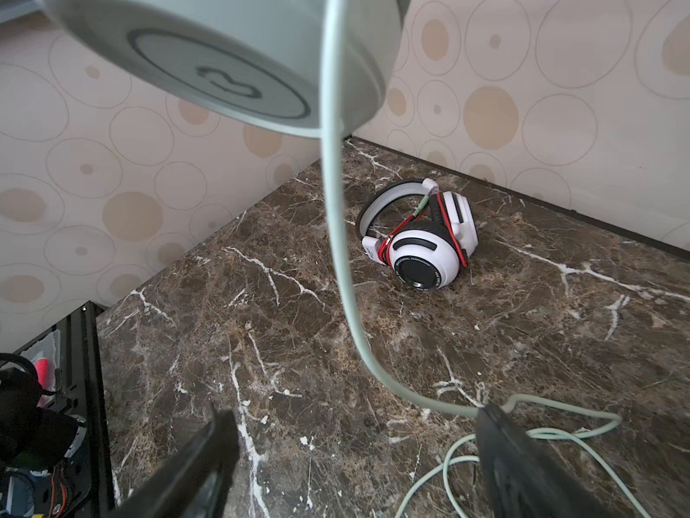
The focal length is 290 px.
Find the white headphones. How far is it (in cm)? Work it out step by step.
Location: (427, 249)
Edges: (393, 268), (445, 192)
Span in pixels = √((445 - 393)² + (268 - 192)²) = 92 px
Actual span ≈ 12.6 cm
Depth = focal length × actual span / span in pixels = 290 × 12.6 / 92 = 39.7 cm
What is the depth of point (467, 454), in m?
0.30
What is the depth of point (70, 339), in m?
0.56
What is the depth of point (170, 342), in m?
0.50
